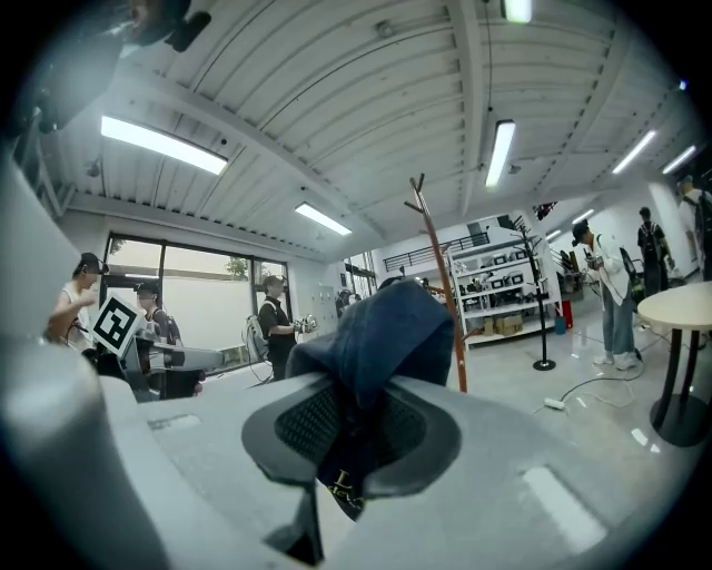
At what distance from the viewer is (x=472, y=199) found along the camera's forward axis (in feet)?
9.534

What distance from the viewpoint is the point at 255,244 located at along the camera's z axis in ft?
9.672

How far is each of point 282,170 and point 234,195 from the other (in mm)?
807

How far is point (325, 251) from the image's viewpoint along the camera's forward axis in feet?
15.152

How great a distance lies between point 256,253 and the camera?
124.35 inches

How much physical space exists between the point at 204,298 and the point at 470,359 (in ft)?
15.375

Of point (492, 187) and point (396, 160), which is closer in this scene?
point (396, 160)

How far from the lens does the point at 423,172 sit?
6.910 feet

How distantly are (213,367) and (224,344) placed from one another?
0.492m

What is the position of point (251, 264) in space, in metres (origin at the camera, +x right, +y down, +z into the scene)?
(-2.222, -0.403, 3.139)

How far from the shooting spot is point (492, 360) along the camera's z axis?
6.670 ft

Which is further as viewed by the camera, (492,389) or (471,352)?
(471,352)

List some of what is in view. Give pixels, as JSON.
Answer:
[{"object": "blue cloth", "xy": [389, 333]}]

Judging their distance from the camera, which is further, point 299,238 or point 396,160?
point 299,238

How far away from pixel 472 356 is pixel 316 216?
334.7cm

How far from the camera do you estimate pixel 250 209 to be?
2.235 meters

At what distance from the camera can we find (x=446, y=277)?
2.125ft

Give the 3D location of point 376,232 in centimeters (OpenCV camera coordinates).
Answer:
(38.7, -113.7, 359.4)
